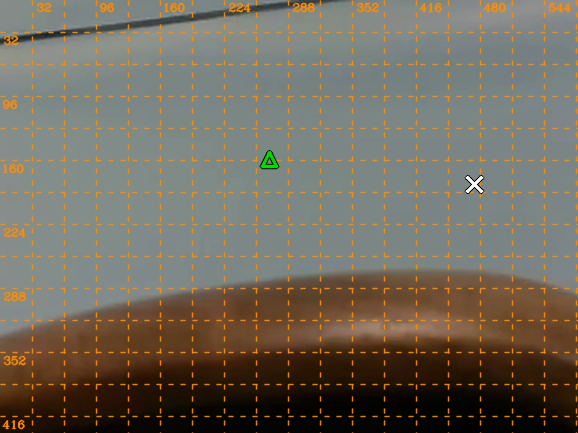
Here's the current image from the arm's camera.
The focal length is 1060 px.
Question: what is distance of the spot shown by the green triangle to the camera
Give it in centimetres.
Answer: Depth: 52 cm.

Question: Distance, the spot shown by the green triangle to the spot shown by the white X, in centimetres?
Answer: It's about 10 cm.

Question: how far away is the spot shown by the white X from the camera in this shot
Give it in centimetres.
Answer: The depth is 53 cm.

